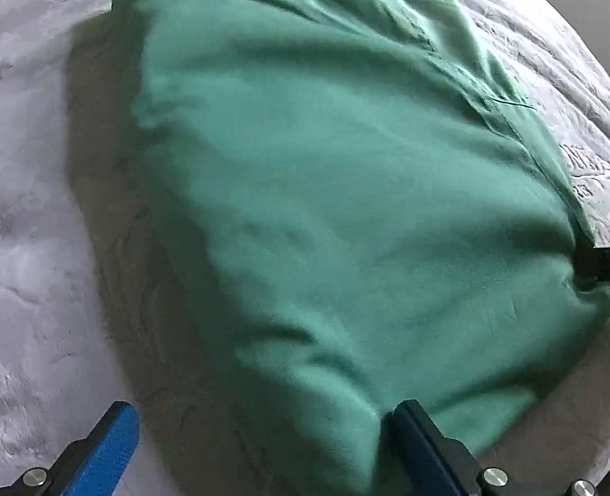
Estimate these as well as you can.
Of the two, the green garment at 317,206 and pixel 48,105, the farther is pixel 48,105.
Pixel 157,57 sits 13.4 centimetres from the camera.
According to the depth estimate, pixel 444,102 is 16.1 centimetres from the camera.
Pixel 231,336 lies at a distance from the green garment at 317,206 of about 5.2 centimetres.
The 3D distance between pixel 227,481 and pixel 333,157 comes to 13.4 centimetres.
